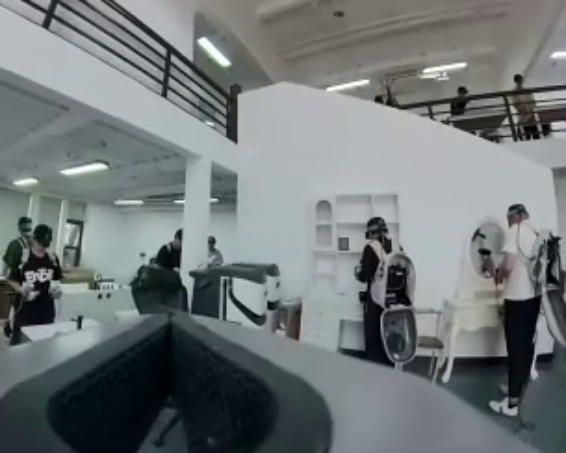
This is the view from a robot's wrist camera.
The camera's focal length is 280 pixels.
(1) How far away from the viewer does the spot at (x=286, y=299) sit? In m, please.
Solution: 3.506
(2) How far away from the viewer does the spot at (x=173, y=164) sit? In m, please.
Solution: 3.875
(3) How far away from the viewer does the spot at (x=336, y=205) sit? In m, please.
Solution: 3.409
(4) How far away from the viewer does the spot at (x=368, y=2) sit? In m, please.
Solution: 4.993
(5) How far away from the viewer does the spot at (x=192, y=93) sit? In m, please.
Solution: 3.255
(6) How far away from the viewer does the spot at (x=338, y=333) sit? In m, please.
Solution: 2.921
